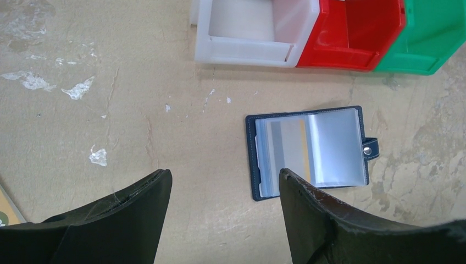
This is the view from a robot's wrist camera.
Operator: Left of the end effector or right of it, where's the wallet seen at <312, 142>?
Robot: Right.
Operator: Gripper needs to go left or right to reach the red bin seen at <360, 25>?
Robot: Right.
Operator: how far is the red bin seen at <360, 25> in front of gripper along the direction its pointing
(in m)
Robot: Around 0.248 m.
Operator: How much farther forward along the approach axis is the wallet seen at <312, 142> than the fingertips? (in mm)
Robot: Around 115 mm.
